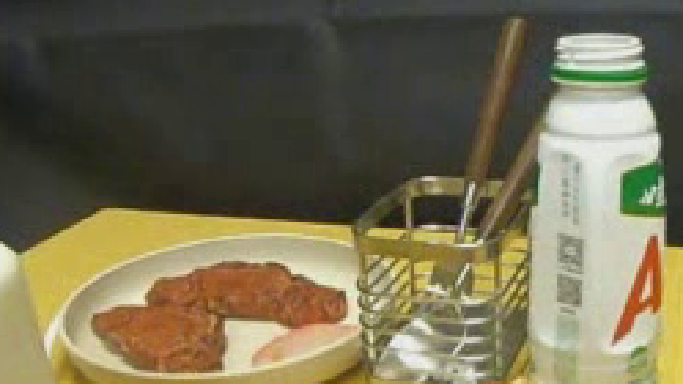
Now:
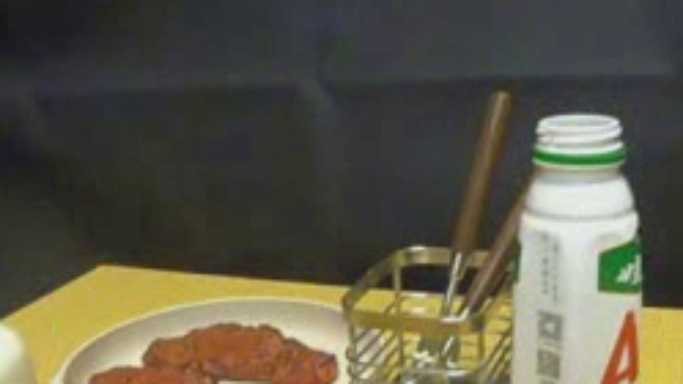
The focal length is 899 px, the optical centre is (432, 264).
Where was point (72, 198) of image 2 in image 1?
[76, 142]
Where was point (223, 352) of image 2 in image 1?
[229, 290]
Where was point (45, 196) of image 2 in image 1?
[48, 140]
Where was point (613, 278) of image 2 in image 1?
[635, 200]
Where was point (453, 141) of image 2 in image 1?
[465, 76]
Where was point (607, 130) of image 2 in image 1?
[628, 47]
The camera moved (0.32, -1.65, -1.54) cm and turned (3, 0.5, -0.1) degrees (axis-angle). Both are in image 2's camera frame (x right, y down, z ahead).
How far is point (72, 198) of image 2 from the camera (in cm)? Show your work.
Match in image 1: (76, 142)
Lens distortion: too large to triangulate
Depth: about 86.0 cm
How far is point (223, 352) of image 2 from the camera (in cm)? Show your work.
Match in image 1: (229, 290)
Lens distortion: too large to triangulate
Depth: about 56.6 cm
